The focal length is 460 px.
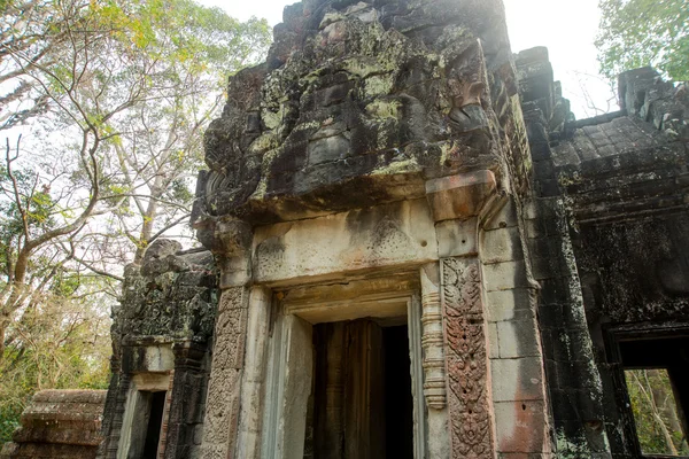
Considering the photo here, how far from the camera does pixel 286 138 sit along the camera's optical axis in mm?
4156

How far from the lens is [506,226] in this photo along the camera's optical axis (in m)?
3.79

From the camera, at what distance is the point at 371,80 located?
159 inches

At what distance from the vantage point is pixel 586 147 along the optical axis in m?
5.52

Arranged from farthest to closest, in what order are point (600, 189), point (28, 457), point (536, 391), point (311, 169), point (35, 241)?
point (35, 241)
point (28, 457)
point (600, 189)
point (311, 169)
point (536, 391)

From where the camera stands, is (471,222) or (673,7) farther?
(673,7)

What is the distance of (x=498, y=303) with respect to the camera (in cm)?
353

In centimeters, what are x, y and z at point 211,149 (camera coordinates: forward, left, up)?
(461, 133, 80)

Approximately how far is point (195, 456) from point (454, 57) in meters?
4.49

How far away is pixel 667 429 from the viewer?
15.4m

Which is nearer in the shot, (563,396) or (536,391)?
(536,391)

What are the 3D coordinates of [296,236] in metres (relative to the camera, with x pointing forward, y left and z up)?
(4.07, 0.42, -0.07)

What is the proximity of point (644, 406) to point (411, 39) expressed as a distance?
16.9 m

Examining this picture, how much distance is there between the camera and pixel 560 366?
4.01 m

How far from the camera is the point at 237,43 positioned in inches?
627

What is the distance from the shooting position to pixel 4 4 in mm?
9672

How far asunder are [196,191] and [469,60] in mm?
2798

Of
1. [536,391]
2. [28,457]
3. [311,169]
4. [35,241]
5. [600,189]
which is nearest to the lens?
[536,391]

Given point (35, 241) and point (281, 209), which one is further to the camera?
point (35, 241)

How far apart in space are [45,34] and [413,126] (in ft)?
33.5

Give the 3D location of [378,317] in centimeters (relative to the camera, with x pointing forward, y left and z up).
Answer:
(475, -35, -91)

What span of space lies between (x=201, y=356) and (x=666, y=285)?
15.6ft

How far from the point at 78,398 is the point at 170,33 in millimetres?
8942
